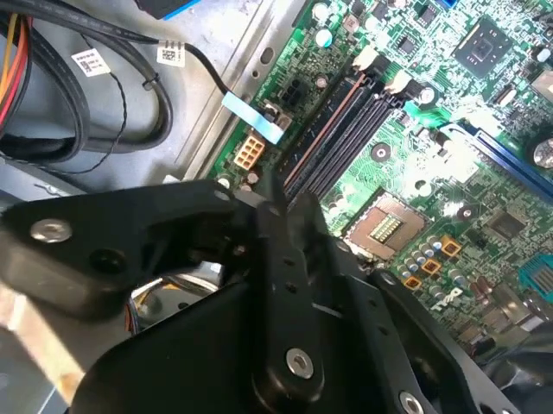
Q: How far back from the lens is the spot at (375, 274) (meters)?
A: 0.113 meters.
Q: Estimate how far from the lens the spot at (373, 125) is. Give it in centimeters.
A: 19.0 centimeters.
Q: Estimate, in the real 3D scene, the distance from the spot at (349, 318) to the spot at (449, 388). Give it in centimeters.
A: 2.9 centimeters.
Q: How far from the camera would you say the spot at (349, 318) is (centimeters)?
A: 8.5 centimeters.
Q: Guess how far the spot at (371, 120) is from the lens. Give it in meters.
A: 0.188 meters.
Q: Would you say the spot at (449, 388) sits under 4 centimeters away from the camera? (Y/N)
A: N.
